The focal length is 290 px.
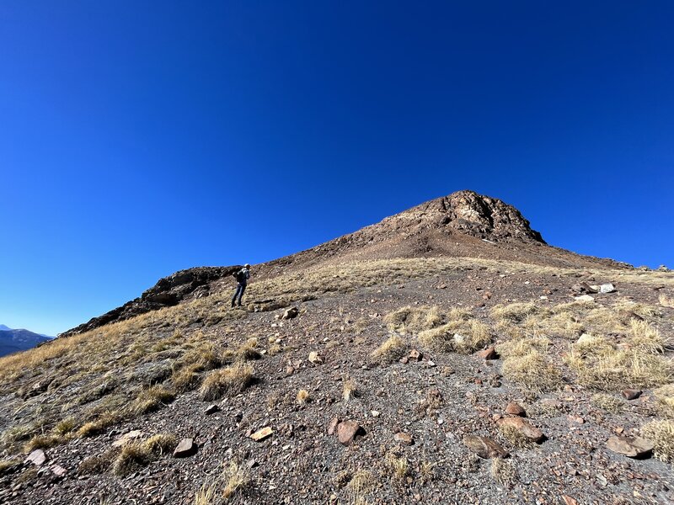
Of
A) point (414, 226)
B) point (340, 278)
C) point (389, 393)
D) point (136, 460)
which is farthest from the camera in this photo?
point (414, 226)

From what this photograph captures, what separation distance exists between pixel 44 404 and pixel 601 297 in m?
18.5

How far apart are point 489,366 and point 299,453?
479cm

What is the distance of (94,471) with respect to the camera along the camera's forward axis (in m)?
4.84

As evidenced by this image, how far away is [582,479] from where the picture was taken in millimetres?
3754

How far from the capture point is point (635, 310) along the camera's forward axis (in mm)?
8727

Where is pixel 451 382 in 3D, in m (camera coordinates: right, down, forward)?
(2.51, 2.87, 6.45)

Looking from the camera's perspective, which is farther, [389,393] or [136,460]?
[389,393]

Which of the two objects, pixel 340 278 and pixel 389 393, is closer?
pixel 389 393

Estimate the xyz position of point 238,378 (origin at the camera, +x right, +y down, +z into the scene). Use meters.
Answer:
(-2.48, 3.15, 7.33)

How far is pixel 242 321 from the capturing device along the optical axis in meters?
13.5

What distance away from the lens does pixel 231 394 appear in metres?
6.93

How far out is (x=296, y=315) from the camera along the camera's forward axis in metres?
13.3

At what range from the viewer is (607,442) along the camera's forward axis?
13.9 feet

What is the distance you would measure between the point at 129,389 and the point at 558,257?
40447 millimetres

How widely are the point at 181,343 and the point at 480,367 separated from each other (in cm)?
1018

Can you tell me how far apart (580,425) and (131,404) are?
8.94 m

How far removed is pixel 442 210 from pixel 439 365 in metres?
44.1

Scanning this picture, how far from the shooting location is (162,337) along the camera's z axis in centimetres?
1229

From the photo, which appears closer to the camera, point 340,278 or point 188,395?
point 188,395

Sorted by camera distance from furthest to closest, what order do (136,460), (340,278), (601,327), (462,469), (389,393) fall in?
(340,278), (601,327), (389,393), (136,460), (462,469)

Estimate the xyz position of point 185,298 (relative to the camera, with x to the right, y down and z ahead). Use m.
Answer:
(-14.77, 4.48, 28.61)

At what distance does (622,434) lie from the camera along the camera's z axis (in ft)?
14.1
